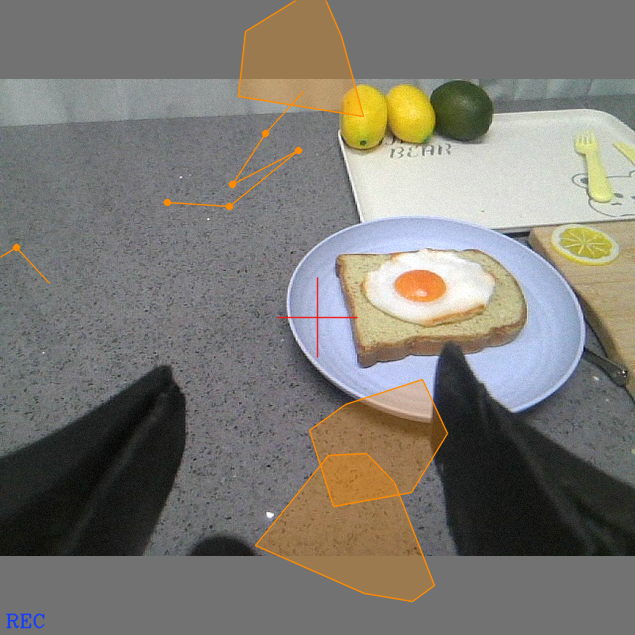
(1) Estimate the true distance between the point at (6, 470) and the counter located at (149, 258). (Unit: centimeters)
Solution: 42.6 centimetres
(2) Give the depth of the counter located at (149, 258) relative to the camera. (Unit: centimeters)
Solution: 47.4 centimetres
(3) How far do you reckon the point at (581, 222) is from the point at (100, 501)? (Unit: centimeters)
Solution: 50.6 centimetres
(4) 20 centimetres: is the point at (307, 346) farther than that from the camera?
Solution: Yes
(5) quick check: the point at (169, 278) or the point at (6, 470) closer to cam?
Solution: The point at (6, 470)
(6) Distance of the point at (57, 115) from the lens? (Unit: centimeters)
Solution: 70.7 centimetres
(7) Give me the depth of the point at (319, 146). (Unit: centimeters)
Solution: 64.9 centimetres
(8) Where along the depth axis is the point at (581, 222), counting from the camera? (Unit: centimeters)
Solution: 47.7 centimetres
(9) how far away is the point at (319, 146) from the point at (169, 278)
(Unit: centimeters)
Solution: 30.2 centimetres
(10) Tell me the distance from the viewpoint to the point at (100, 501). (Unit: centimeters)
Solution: 7.5 centimetres
